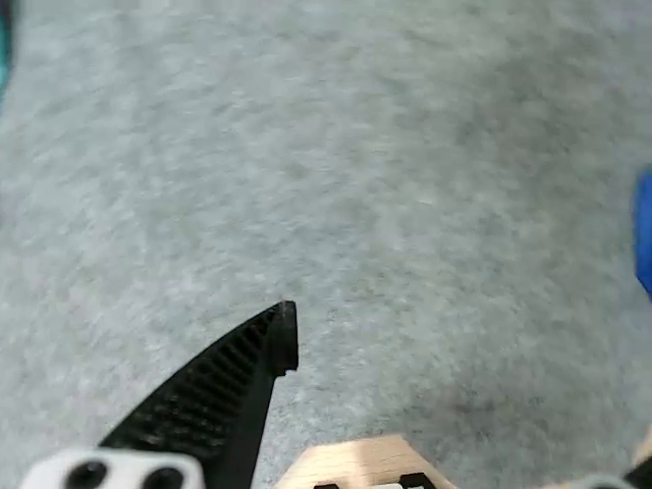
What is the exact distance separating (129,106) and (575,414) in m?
0.323

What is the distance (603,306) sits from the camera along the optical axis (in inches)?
10.53

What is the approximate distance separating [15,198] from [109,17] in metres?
0.127

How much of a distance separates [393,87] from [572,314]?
16.8 cm

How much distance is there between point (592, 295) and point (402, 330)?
4.32 inches

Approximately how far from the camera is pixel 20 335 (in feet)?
0.989

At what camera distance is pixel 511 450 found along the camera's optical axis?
0.276 meters

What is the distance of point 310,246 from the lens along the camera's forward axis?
28.1cm

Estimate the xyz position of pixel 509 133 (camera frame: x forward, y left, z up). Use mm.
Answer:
(267, -113, 61)

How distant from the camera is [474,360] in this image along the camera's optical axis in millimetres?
276

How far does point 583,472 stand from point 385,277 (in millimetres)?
163

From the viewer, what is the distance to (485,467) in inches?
10.95

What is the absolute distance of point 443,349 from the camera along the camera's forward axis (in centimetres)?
27.7

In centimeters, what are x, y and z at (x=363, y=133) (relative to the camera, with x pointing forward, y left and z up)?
(27.4, -2.9, 6.3)

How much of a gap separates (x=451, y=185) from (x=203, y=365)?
20.7 cm

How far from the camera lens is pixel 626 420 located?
10.63 inches

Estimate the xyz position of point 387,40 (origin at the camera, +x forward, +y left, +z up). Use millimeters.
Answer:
(270, -43, 116)

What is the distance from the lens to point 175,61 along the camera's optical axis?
281mm
